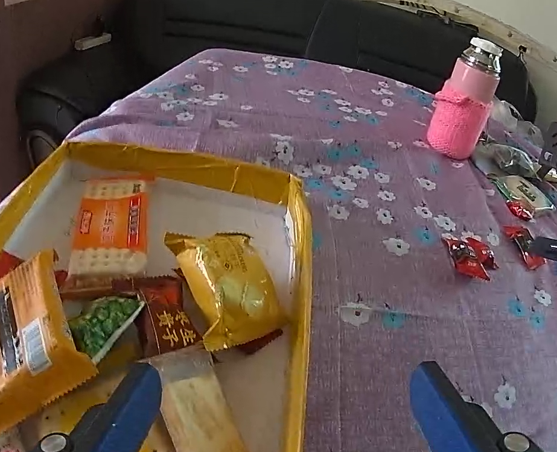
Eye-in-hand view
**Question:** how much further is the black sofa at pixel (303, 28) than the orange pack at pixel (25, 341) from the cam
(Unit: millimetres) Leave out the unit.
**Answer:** 1224

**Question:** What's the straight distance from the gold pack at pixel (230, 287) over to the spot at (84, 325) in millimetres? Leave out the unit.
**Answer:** 89

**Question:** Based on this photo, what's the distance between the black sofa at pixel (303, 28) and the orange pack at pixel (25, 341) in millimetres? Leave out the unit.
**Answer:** 1524

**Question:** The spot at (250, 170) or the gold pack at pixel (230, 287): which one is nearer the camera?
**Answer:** gold pack at pixel (230, 287)

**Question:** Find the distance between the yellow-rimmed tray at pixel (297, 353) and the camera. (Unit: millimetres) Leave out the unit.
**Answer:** 208

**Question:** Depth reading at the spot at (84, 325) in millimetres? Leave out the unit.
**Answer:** 181

